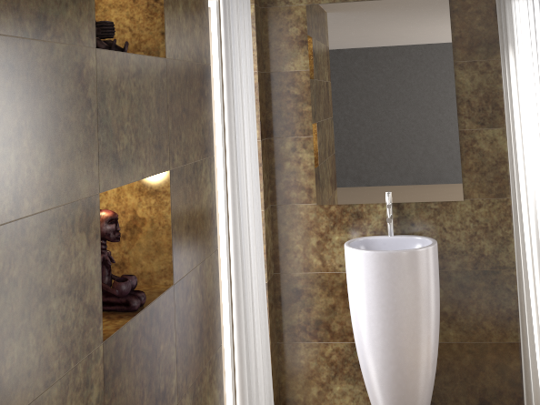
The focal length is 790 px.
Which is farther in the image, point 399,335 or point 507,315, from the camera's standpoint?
point 507,315

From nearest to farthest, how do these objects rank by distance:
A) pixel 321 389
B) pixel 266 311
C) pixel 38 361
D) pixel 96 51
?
pixel 38 361
pixel 96 51
pixel 266 311
pixel 321 389

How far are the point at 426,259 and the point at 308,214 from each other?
727 mm

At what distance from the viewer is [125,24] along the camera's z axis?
8.31 feet

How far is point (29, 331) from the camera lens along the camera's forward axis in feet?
5.46

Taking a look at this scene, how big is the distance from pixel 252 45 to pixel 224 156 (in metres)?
0.68

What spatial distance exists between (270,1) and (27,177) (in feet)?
9.28

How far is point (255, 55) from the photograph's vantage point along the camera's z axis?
4067mm

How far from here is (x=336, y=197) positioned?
4.29 meters

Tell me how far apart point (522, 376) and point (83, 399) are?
2904 mm

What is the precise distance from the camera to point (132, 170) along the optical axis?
87.7 inches

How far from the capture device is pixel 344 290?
4358 millimetres

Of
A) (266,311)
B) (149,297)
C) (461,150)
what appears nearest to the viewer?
(149,297)

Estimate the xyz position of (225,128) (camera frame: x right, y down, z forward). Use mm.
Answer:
(-236, -381, 4148)

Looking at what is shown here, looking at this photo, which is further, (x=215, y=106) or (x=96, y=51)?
(x=215, y=106)

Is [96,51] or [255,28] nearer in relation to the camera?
[96,51]

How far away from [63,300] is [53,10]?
632 millimetres

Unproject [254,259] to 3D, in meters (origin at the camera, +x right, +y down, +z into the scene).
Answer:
(-0.07, 0.24, 3.65)

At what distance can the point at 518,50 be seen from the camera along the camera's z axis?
3.99 metres

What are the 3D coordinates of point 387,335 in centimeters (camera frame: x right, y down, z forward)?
(55, 60, 391)

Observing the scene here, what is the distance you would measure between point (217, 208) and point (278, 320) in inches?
28.0

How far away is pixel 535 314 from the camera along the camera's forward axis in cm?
417

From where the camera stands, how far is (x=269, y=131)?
4311mm
